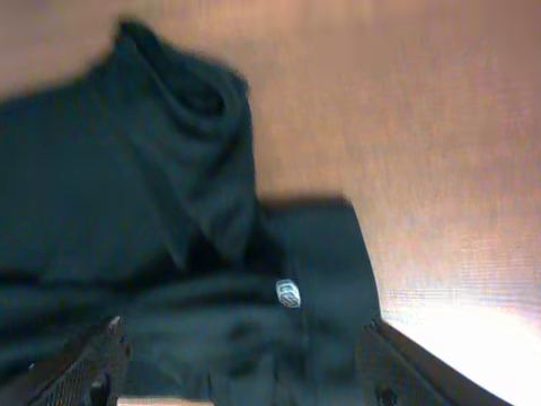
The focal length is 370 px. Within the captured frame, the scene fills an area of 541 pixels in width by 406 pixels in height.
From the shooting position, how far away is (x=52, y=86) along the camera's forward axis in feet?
1.138

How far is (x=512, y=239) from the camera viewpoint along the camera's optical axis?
1.035 feet

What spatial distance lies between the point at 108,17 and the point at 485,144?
363mm

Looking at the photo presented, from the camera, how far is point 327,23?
1.079 ft

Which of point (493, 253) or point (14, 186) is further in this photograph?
point (14, 186)

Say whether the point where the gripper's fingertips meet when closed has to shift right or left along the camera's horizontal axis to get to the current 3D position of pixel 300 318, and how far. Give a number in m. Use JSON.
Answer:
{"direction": "right", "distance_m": 0.032}

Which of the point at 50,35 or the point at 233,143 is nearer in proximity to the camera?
the point at 233,143

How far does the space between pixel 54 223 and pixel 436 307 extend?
0.354 m

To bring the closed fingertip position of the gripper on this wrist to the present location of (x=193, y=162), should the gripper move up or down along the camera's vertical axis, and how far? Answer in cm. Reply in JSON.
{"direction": "up", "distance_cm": 7.0}

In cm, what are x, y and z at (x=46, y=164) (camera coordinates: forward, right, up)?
(34.3, -22.1, 3.9)

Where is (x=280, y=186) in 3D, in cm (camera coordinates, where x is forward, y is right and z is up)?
(33.0, 0.8, 1.5)

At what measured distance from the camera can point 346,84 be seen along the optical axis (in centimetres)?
32.7

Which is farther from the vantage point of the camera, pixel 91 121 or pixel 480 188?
pixel 91 121

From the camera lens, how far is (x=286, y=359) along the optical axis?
0.998 ft

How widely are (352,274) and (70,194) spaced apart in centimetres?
27.2

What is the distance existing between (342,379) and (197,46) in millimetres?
320

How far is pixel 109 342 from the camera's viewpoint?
0.083 m

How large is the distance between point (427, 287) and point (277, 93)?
0.212 metres

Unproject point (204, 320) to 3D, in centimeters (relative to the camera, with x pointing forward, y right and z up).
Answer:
(29.6, -5.4, -9.6)

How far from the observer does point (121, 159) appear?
0.336 metres

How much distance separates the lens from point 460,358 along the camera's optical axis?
12.50 inches

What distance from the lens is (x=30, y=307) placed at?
0.327m

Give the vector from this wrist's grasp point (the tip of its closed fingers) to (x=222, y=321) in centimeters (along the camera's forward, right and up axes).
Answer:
(20.2, -3.2, -6.2)

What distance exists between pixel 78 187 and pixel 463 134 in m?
0.350

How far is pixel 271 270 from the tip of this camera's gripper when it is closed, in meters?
0.214
